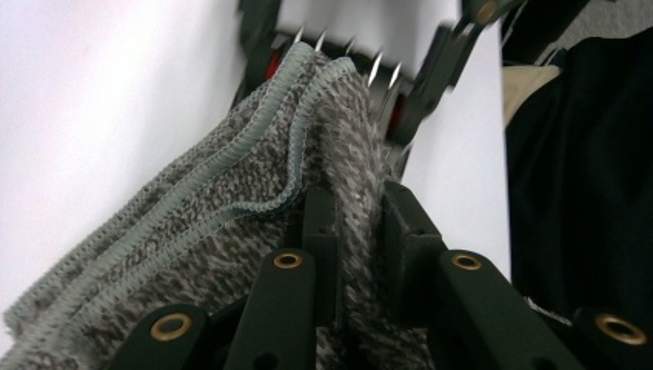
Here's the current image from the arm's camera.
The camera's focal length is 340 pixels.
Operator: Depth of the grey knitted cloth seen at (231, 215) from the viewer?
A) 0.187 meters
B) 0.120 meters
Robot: B)
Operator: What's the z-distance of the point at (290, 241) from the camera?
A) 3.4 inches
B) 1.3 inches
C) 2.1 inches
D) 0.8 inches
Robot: A)
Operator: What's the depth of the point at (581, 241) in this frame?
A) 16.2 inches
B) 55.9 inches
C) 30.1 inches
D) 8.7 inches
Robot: D)
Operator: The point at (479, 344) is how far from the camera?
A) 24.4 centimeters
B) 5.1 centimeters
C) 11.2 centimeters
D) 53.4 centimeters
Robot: B)
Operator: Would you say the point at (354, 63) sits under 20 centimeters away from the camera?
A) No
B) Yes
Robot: B)
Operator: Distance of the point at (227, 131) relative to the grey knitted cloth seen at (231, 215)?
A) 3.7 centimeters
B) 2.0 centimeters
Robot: A)
